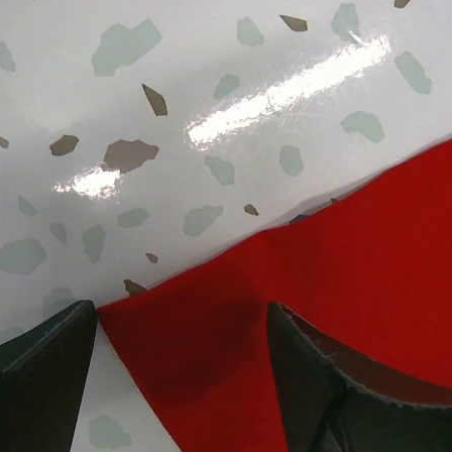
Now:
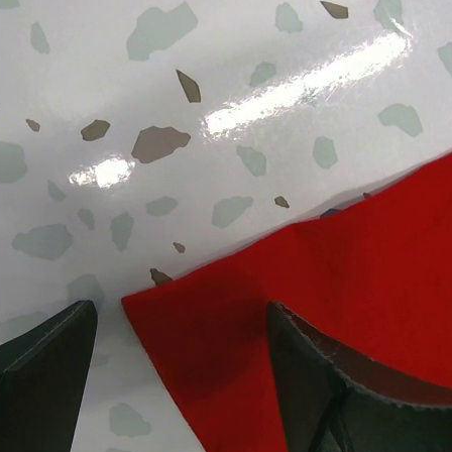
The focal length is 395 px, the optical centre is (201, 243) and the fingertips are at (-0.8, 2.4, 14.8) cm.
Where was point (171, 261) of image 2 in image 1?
[144, 272]
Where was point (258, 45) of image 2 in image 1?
[221, 59]
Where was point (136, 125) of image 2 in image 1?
[105, 139]
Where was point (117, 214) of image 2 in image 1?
[89, 227]
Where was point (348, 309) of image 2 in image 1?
[322, 312]
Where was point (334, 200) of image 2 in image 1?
[302, 206]
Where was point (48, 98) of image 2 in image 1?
[16, 115]
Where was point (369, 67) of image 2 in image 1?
[330, 77]
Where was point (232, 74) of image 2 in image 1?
[197, 86]
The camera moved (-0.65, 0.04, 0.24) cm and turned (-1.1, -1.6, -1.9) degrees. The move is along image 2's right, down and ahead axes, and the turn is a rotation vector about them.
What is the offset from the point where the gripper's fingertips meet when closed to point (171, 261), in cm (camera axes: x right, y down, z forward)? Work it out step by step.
Match in image 1: (144, 272)
Lens distortion: small
With the camera's turn undone = (144, 272) rotated by (1.1, 1.6, 1.9) degrees = (154, 263)
Parallax in x = 154 - 171 = -17 px
Pixels from centre = 154 - 201 = -47 px
Depth = (focal length · move right - pixels from centre · move ahead) / parallax = (395 · (-0.65) - (-47) · 0.24) / (-17) = (-256.75 - (-11.28)) / (-17) = -245.47 / (-17) = 14.4 cm
Right of the camera = (x - centre x) · depth / focal length = (171 - 201) · 14.4 / 395 = -1.1 cm
Down from the camera = (y - centre y) · depth / focal length = (261 - 243) · 14.4 / 395 = 0.7 cm
Offset = (right, down, depth) - fingertips = (-1.1, 0.7, 14.4) - (-0.8, 2.4, 14.8) = (-0.3, -1.7, -0.4) cm
Would the fingertips close on that exact spot? maybe
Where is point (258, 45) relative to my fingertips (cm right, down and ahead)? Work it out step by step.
Match in image 1: (221, 59)
Lens distortion: small
With the camera's turn undone = (221, 59) rotated by (1.1, 1.6, 1.9) degrees = (239, 50)
Parallax in x = 239 - 258 = -19 px
Pixels from centre = 239 - 201 = 38 px
Depth = (focal length · move right - pixels from centre · move ahead) / parallax = (395 · (-0.65) - 38 · 0.24) / (-19) = (-256.75 - 9.12) / (-19) = -265.87 / (-19) = 14.0 cm
Right of the camera = (x - centre x) · depth / focal length = (258 - 201) · 14.0 / 395 = 2.0 cm
Down from the camera = (y - centre y) · depth / focal length = (45 - 243) · 14.0 / 395 = -7.0 cm
Offset = (right, down, depth) - fingertips = (2.0, -7.0, 14.0) - (-0.8, 2.4, 14.8) = (2.8, -9.4, -0.8) cm
Would the fingertips close on that exact spot? no
